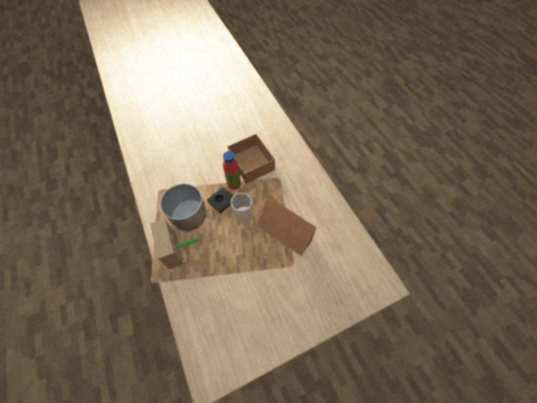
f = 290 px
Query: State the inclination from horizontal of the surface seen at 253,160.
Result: 0°.
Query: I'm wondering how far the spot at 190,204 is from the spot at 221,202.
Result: 96 mm.
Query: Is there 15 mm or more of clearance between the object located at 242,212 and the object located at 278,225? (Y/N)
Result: Y.
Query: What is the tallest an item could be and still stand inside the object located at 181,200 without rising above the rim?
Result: 84 mm.
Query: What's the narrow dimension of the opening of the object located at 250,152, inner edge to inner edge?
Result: 101 mm.
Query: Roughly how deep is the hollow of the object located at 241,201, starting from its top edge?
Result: 78 mm.
